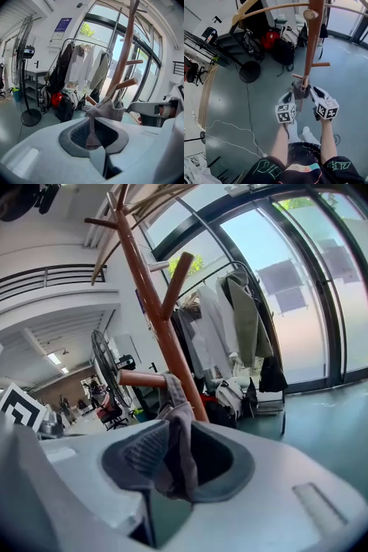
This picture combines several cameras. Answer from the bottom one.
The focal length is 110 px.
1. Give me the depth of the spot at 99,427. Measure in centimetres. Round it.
242 cm.
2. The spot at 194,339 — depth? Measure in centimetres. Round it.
98 cm.
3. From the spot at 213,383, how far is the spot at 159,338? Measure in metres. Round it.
1.59 m.
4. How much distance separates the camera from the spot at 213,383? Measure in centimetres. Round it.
164 cm.
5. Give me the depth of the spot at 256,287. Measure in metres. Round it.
0.65 m.
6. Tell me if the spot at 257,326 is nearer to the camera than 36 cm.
No.
